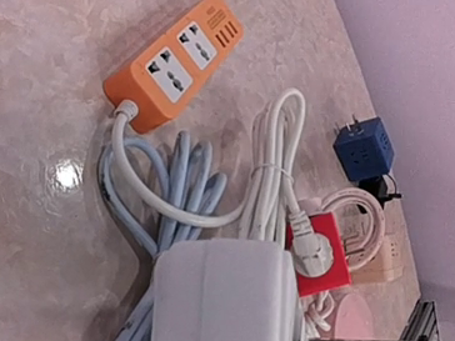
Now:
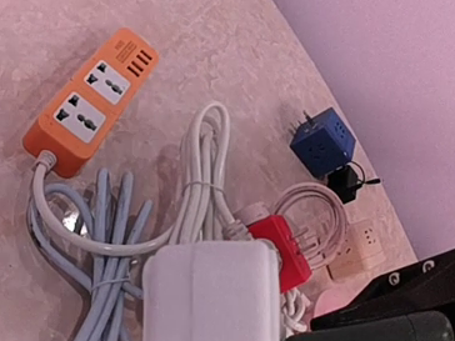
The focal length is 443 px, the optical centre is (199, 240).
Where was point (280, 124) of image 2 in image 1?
[327, 121]
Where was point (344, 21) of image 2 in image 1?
[396, 35]
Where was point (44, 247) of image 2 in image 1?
[113, 202]
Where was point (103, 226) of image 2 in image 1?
[181, 191]
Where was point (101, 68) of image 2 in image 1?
[193, 29]
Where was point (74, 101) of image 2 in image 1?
[165, 57]
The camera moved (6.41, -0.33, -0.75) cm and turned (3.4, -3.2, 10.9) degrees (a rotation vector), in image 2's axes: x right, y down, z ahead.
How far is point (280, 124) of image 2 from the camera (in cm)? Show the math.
Same point in image 1: (327, 121)
Lens distortion: too large to triangulate
Depth by eye ~ 55.9 cm
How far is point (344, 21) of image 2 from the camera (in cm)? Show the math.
Same point in image 1: (396, 35)
Lens distortion: too large to triangulate
Depth by eye ~ 73.2 cm
